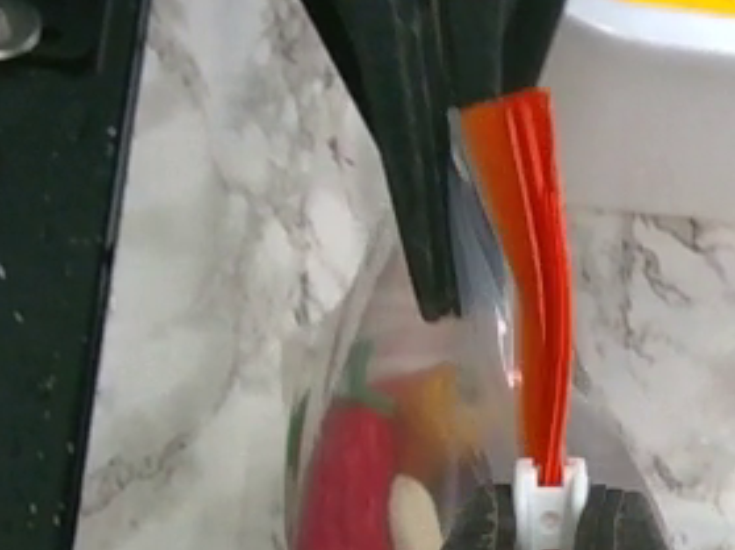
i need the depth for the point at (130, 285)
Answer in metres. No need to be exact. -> It's 0.43 m away.
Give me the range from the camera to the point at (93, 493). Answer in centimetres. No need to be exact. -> Looks like 40 cm.
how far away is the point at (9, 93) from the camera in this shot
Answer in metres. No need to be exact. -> 0.46 m or so.
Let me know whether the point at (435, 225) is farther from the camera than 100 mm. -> Yes
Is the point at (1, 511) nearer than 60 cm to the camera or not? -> Yes
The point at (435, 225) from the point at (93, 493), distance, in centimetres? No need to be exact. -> Roughly 27 cm.
